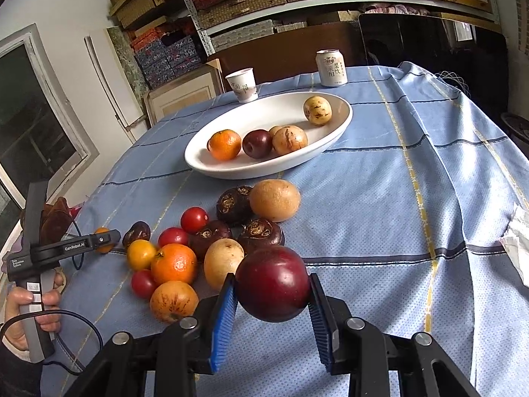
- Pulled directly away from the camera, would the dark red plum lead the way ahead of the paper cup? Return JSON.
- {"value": "no"}
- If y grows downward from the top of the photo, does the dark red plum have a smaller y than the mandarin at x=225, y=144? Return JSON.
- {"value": "no"}
